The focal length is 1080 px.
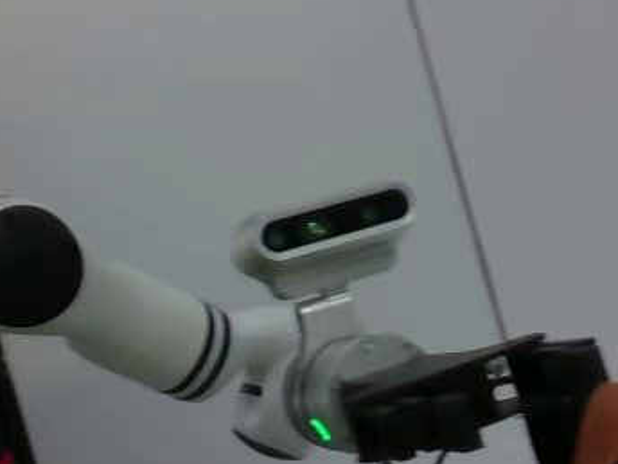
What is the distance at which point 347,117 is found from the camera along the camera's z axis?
0.875 meters

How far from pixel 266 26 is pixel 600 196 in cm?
30.5

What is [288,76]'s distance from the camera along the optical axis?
2.857 ft

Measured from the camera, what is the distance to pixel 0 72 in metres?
0.865

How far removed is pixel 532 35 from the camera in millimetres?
876

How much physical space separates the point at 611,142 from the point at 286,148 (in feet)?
0.869

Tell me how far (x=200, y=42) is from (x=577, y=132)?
1.030 feet

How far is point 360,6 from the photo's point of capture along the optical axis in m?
0.869

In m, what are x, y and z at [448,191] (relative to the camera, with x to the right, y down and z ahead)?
(0.113, -0.033, 0.884)

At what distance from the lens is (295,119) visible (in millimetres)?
874

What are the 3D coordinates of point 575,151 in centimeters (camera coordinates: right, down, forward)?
(21.7, -6.5, 88.5)

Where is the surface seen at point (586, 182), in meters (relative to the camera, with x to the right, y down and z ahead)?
(0.227, -0.040, 0.888)

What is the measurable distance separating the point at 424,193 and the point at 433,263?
5.8 centimetres

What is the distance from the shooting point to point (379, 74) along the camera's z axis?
0.874 metres

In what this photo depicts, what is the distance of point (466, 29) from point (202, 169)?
24.1 centimetres

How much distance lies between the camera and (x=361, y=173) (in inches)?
34.62

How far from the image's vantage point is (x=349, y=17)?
34.21 inches

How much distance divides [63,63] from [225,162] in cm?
15.0
